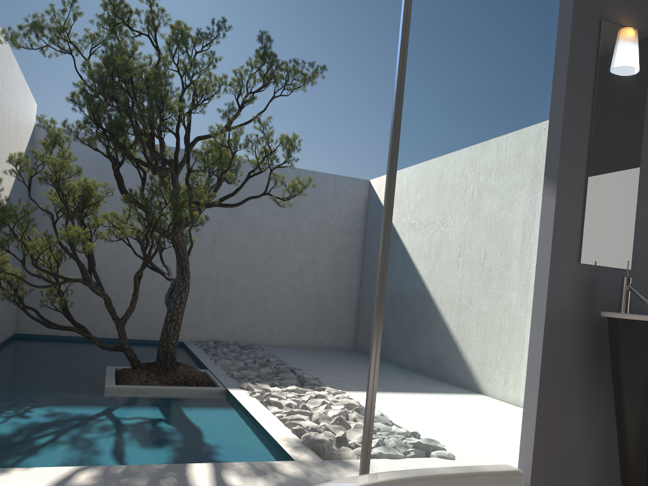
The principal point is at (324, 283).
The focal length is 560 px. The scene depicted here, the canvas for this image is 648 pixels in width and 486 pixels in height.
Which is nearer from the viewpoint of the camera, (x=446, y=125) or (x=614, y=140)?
(x=446, y=125)

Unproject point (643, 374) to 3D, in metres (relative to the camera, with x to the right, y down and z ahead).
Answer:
(1.40, 0.40, 2.46)

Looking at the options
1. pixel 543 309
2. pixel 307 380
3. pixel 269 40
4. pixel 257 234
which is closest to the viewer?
pixel 543 309

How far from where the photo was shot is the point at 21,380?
4721 mm

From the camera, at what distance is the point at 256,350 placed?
7.70 m

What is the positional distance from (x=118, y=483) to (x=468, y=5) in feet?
9.25

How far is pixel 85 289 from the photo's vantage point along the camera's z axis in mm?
7580

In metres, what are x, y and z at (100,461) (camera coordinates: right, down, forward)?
(-1.18, 0.93, 2.95)

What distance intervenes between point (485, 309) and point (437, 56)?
126 centimetres

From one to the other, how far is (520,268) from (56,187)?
11.2 feet

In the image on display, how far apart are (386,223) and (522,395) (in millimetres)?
1194

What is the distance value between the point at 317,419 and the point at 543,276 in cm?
193

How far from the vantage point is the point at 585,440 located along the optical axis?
9.69 ft

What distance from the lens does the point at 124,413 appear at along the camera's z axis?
3.96 meters

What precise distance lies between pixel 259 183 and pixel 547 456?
638 centimetres

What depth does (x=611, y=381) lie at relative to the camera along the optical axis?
3.01m

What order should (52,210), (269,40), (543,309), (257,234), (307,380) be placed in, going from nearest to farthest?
(543,309), (269,40), (307,380), (52,210), (257,234)

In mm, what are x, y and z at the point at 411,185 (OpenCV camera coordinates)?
(416, -468, 2676)

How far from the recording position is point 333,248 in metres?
8.84

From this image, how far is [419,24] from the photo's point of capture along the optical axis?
2.67 m

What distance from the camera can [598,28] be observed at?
291 centimetres

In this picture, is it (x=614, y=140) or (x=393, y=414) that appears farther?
(x=614, y=140)

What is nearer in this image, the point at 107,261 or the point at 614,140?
the point at 614,140
